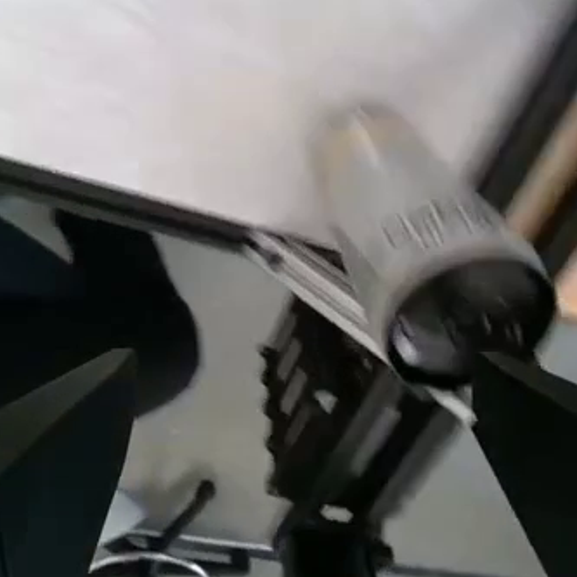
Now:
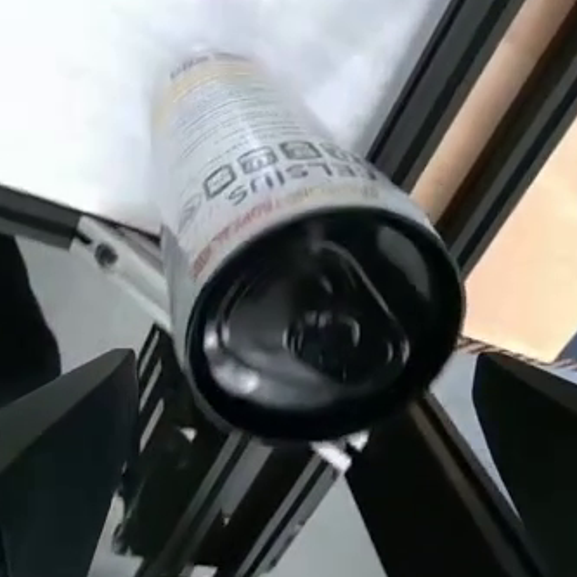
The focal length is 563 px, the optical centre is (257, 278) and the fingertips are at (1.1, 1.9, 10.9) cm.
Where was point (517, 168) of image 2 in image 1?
out of view
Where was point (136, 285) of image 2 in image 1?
[299, 282]
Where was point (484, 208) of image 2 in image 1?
[570, 229]
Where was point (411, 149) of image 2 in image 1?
[514, 179]
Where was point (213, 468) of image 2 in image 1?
[352, 427]
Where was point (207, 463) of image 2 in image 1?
[345, 424]
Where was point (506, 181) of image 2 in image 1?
out of view
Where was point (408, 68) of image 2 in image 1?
[512, 109]
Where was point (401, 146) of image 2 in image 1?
[506, 177]
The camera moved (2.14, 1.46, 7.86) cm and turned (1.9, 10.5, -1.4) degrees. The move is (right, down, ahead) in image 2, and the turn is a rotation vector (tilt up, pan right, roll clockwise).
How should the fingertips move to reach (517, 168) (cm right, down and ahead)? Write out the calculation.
Match in image 1: out of view, so can't triangulate
Depth ≈ 24.3 cm
Right of the camera = (x − centre x) × depth ÷ focal length = (517 − 257) × 24.3 ÷ 563 = 11.2 cm
Down from the camera = (y − centre y) × depth ÷ focal length = (168 − 278) × 24.3 ÷ 563 = -4.7 cm
Offset = (right, down, depth) − fingertips = (11.2, -4.7, 24.3) − (1.1, 1.9, 10.9) = (10.1, -6.6, 13.4) cm
Would the fingertips close on that exact spot? no
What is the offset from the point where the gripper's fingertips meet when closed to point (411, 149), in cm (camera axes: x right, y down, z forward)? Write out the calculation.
Match in image 1: (514, 179)
Lens distortion: small
Without the rotation = (514, 179) rotated by (-1.9, -10.5, 1.4) degrees = (399, 208)
Shift in y = 208 − 149 = 59 px
Pixels from centre = 208 − 278 = -70 px
Depth = (focal length × move down − pixels from centre × move ahead) ÷ shift = (563 × 1.46 − (-70) × 7.86) ÷ 59 = (821.98 − (-550.2)) ÷ 59 = 1372.18 ÷ 59 = 23.3 cm
Right of the camera = (x − centre x) × depth ÷ focal length = (411 − 257) × 23.3 ÷ 563 = 6.4 cm
Down from the camera = (y − centre y) × depth ÷ focal length = (149 − 278) × 23.3 ÷ 563 = -5.3 cm
Offset = (right, down, depth) − fingertips = (6.4, -5.3, 23.3) − (1.1, 1.9, 10.9) = (5.3, -7.2, 12.4) cm
Would the fingertips close on that exact spot? no
